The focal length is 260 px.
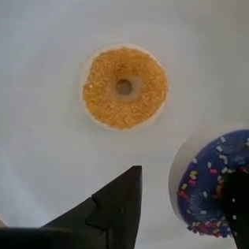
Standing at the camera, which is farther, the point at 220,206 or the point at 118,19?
the point at 118,19

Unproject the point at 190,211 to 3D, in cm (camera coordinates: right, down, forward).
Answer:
(2.5, 3.3, 9.5)

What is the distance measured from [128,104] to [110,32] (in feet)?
0.153

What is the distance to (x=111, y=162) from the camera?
0.538 ft

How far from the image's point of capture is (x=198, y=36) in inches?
6.07

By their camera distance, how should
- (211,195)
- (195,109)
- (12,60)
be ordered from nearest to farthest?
(211,195), (12,60), (195,109)

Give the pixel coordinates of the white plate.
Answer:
(31,144)

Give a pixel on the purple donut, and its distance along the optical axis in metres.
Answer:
[239, 157], 0.090 metres

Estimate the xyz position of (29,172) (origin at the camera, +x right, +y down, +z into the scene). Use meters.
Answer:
(-0.055, 0.028, 0.154)

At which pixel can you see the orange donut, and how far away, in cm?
(124,87), 13.6 cm

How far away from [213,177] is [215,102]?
0.084m

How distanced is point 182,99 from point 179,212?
8.3 cm

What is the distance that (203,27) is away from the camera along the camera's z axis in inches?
6.01

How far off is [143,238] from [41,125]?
0.098 metres

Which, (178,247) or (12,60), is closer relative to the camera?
(12,60)

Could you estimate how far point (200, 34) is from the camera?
0.504 feet

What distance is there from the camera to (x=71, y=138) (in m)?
0.158

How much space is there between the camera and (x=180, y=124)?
0.163 metres

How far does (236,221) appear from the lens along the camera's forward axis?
8.2 centimetres

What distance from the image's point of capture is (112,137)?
0.527 feet
